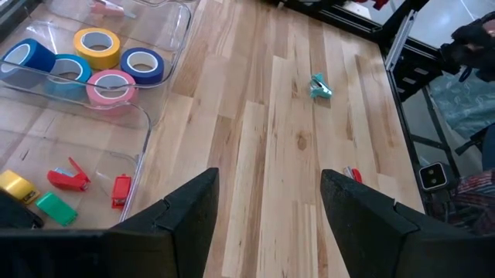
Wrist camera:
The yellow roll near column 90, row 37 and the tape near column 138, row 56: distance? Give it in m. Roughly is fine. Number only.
0.07
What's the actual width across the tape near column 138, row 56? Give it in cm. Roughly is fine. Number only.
6
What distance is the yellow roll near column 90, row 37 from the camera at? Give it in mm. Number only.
374
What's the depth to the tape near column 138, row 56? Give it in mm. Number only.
385
